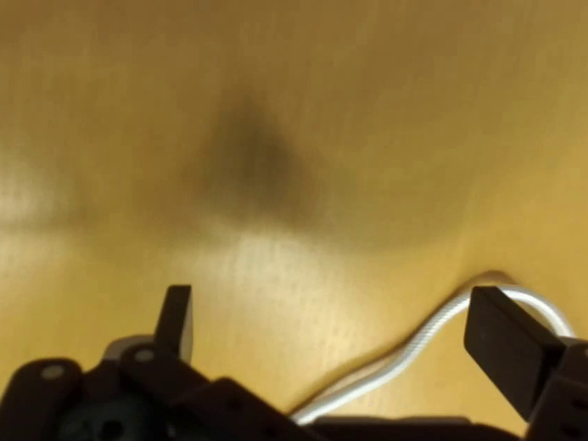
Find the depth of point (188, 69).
Maybe 0.187 m.
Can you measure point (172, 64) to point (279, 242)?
roughly 0.082 m
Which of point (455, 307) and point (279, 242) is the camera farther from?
I'd go with point (455, 307).
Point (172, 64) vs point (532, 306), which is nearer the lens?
point (172, 64)
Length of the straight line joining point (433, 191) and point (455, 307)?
Straight line: 0.057 m.
